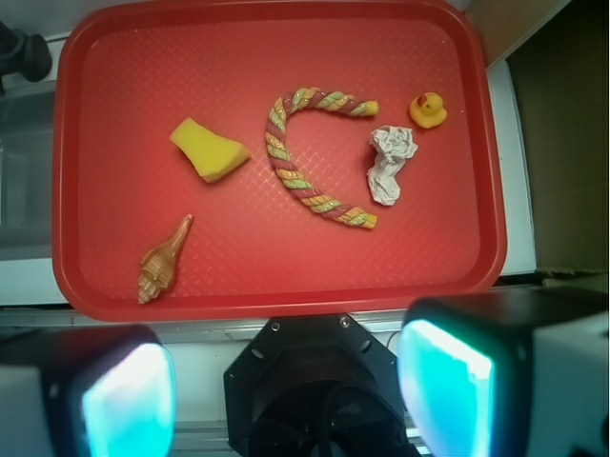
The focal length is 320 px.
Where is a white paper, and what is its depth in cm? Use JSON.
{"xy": [390, 164], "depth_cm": 27.4}
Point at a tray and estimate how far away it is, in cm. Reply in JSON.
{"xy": [66, 190], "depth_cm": 28.1}
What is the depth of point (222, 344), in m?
0.285
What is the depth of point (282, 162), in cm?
28.5
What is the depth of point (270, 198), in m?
0.291
